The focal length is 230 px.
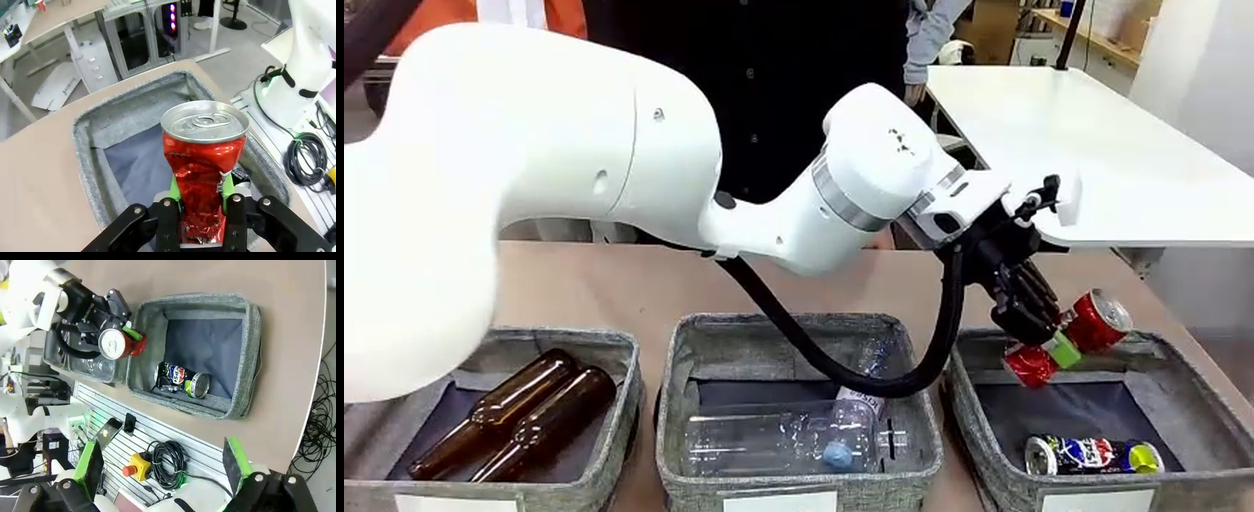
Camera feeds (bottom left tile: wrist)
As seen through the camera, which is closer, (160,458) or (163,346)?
(163,346)

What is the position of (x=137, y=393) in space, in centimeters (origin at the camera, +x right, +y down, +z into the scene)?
(-7.1, 1.7, 52.3)

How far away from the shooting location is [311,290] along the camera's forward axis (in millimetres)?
336

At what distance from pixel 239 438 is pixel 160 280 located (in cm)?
46.1

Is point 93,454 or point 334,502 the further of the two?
point 334,502

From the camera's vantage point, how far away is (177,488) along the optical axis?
0.674 metres

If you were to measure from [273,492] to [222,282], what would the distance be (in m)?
0.476

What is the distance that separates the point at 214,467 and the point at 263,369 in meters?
0.348

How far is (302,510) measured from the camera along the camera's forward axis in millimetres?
74

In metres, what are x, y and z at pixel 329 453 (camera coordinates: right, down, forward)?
(0.785, 0.323, 0.877)

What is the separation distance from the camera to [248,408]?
1.348ft

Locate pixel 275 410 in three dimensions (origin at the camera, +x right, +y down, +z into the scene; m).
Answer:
(0.201, 0.045, 0.390)

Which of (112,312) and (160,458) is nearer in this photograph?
(112,312)

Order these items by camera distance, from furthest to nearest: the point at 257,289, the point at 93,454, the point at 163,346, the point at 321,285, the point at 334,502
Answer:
1. the point at 334,502
2. the point at 163,346
3. the point at 257,289
4. the point at 321,285
5. the point at 93,454

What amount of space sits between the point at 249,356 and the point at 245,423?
0.142 m

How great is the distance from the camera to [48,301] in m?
0.321

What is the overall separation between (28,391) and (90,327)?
2318 mm

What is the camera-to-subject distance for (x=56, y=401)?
239.4 centimetres

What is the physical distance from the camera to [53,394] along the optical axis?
2405 millimetres

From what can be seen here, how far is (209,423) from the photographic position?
490 mm

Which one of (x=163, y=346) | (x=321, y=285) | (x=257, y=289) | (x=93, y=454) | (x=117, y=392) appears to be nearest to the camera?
(x=93, y=454)

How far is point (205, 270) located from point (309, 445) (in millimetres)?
922

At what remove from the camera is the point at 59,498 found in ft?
0.280
